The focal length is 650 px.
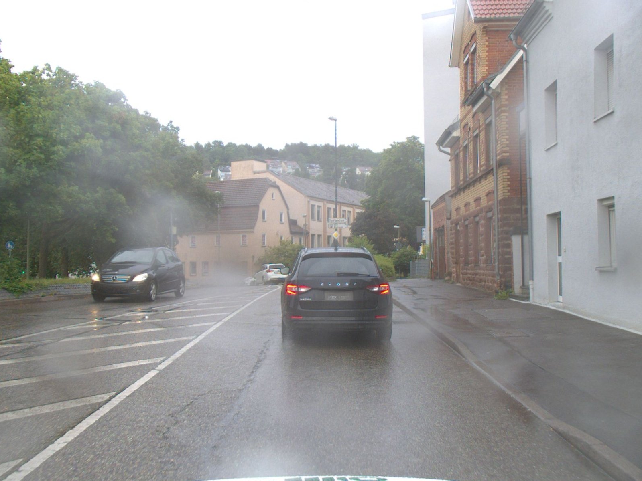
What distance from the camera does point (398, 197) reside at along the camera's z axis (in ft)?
252

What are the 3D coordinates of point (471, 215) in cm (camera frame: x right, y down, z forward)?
(535, -85, 2319)

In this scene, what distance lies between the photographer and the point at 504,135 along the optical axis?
62.0 feet

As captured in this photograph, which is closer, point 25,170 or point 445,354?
point 445,354

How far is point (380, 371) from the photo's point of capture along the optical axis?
27.6 ft

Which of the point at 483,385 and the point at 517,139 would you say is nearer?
the point at 483,385

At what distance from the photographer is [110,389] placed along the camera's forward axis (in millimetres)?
6741

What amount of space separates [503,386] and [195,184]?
4185 centimetres

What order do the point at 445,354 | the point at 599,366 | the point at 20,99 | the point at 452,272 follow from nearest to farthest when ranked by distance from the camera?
the point at 599,366 < the point at 445,354 < the point at 20,99 < the point at 452,272

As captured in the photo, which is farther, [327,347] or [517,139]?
[517,139]

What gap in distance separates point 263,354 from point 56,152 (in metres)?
12.0

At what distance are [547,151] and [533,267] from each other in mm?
3438

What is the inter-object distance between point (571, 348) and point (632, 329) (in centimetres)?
191

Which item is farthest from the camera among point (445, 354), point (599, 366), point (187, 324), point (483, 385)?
point (187, 324)

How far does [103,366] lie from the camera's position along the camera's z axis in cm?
814

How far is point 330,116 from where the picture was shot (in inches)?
1773

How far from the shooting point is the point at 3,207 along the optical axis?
1774 centimetres

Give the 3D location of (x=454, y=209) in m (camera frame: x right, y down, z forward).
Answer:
(5.59, -1.23, 27.45)

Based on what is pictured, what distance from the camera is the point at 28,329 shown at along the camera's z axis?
11.8m

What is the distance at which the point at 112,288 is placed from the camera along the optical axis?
18224mm

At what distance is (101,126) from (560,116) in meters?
17.7

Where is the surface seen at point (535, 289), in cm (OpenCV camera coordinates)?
(507, 110, 1552)

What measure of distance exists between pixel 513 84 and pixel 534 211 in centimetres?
487
